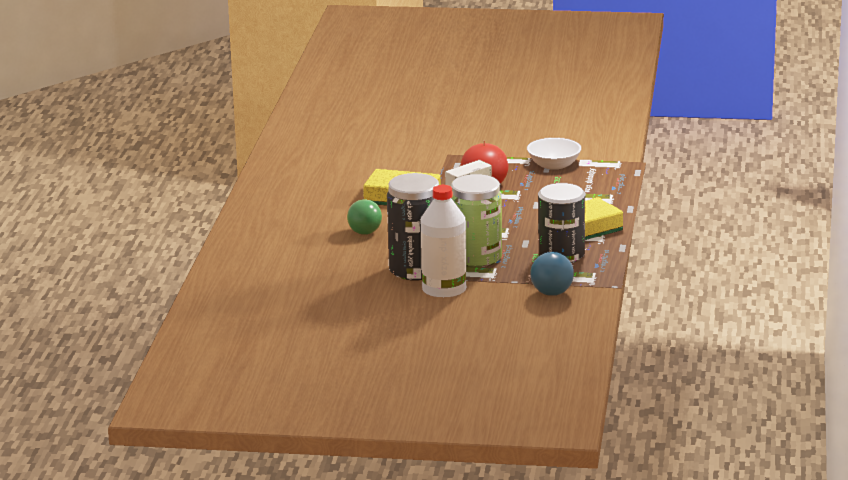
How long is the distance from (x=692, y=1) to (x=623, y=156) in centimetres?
214.9

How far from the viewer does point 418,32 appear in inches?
196.86

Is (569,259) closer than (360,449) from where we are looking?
No

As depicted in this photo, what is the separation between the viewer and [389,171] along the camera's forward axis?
4.265 m

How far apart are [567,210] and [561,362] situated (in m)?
0.350

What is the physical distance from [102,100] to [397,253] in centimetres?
301.1

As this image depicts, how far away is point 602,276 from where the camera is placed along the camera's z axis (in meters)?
3.947

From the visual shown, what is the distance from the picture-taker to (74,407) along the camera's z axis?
5.199 metres

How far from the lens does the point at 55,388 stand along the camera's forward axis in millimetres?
5278

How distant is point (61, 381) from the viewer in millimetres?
5307

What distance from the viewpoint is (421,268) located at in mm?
3934

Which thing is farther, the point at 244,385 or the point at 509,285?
the point at 509,285

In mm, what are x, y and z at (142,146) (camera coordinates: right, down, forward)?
(-722, -240, 6496)

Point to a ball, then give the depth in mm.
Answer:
(552, 273), 3849 mm

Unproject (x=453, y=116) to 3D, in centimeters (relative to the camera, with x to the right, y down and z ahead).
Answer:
(5.3, -22.3, 458.3)

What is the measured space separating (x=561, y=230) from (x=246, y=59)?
226.2 cm

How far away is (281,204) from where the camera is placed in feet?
13.889

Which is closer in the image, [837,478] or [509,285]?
[509,285]
